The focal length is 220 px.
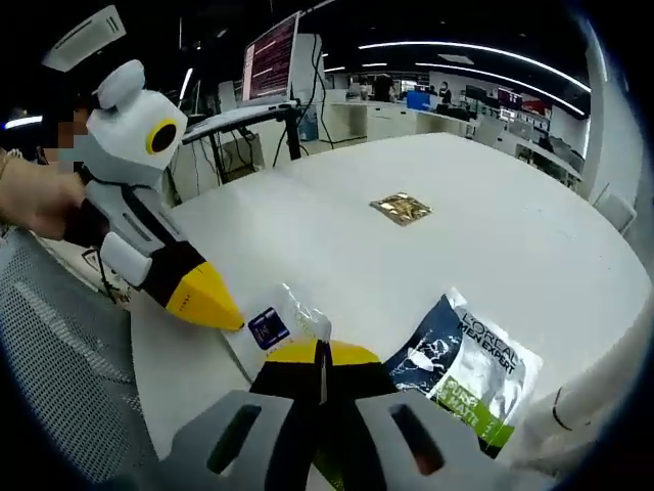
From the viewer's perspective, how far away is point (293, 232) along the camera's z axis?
245 millimetres

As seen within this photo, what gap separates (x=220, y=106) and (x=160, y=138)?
17.968 feet

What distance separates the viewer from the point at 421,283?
0.174 m

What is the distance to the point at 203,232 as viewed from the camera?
261 millimetres

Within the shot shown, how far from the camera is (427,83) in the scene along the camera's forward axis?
3.859m

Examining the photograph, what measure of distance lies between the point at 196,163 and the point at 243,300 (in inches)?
69.85

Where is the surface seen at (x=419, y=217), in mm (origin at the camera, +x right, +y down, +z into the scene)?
(121, -37, 254)

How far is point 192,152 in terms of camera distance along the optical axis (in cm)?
139.5

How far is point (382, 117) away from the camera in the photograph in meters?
2.311

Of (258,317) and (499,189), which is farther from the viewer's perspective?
(499,189)

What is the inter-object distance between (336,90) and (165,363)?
381.9cm

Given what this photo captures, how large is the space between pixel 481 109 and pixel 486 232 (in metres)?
5.462

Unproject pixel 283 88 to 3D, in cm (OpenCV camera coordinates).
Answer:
(-9.0, -35.5, 38.5)

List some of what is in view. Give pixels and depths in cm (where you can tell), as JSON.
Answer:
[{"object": "blue label", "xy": [274, 325], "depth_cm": 13.6}, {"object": "white round table", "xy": [511, 247]}, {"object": "gold sachet", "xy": [400, 209], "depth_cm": 27.0}, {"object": "grey mesh chair", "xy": [60, 347]}, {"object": "white tube", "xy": [584, 403]}]

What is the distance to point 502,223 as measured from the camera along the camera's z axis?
23.4cm

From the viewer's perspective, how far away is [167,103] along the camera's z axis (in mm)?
88

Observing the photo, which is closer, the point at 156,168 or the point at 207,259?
the point at 156,168

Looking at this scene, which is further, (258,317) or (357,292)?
(357,292)
